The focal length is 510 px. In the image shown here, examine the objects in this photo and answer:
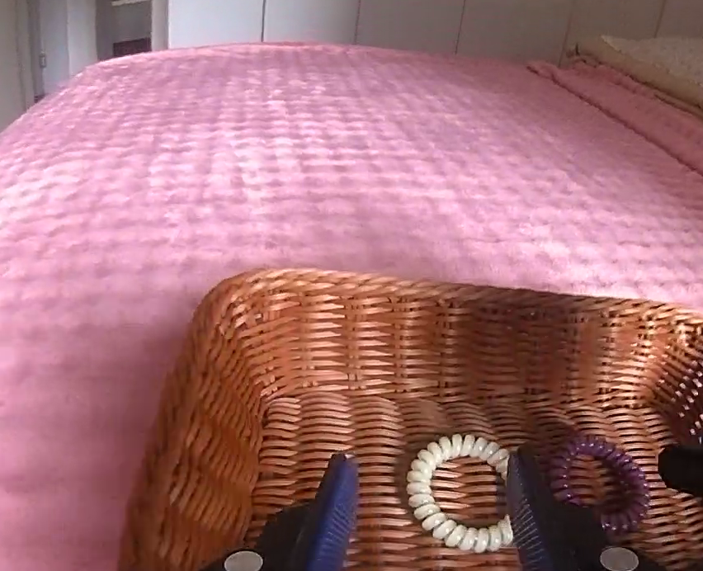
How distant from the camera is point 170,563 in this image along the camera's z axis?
0.138 metres

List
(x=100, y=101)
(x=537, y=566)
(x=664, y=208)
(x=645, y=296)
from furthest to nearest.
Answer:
(x=100, y=101), (x=664, y=208), (x=645, y=296), (x=537, y=566)

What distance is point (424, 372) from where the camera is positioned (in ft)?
0.845

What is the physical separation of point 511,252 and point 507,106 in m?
0.507

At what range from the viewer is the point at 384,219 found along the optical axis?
42.1 cm

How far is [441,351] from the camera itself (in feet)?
0.837

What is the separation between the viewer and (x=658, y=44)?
43.61 inches

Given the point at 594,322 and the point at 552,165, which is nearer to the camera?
the point at 594,322

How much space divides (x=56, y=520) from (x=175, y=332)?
0.443ft

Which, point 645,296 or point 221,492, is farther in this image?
point 645,296

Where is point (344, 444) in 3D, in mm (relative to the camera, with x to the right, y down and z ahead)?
(-4, 73, 226)

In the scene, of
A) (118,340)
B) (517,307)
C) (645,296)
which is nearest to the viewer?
(517,307)

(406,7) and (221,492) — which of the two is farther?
(406,7)

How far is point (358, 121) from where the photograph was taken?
0.635 meters

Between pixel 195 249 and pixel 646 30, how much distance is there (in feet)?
7.798

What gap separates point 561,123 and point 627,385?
0.633 meters

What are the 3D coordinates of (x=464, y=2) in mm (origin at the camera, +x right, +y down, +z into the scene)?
(393, -1130, 1748)

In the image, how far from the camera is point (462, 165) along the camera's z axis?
0.542m

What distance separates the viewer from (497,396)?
10.21 inches

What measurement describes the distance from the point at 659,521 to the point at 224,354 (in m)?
0.221

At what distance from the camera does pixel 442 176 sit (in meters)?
0.510

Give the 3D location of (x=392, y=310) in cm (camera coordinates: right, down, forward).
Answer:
(2.0, 1.2, 25.1)

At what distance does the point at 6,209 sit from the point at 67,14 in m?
3.452
